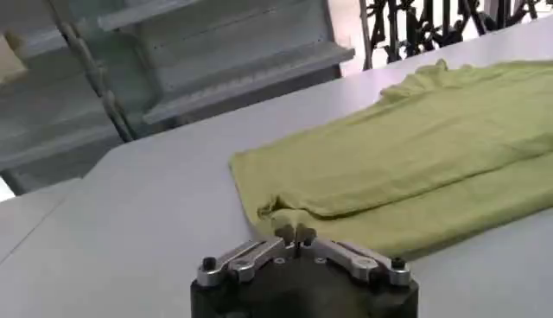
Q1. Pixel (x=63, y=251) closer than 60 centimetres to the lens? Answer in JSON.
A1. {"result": true}

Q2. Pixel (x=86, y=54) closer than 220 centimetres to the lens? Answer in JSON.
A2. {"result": true}

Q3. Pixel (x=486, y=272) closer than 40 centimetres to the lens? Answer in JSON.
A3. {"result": true}

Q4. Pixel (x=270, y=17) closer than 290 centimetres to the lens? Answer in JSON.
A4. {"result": true}

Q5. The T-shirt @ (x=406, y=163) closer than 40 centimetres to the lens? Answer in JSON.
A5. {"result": true}

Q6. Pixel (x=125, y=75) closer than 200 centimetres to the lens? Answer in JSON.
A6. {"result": true}

